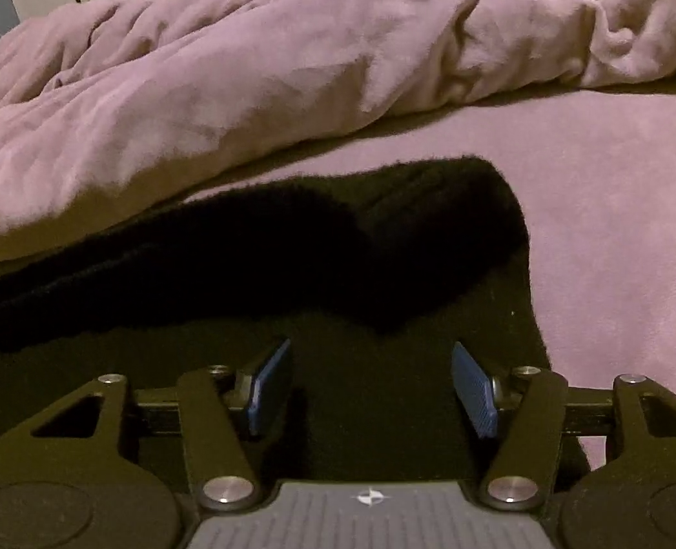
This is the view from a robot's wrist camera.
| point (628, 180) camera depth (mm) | 261 |
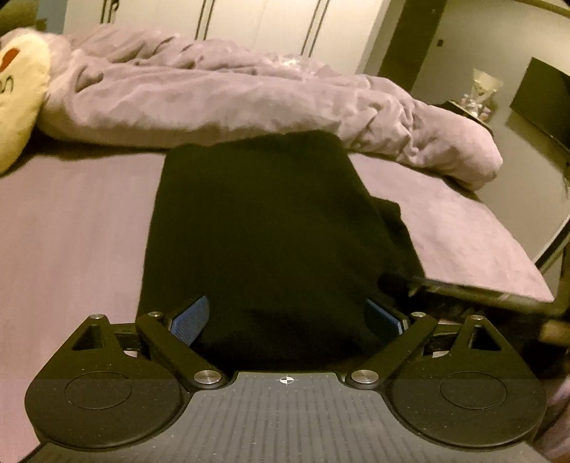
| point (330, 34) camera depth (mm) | 1566 |
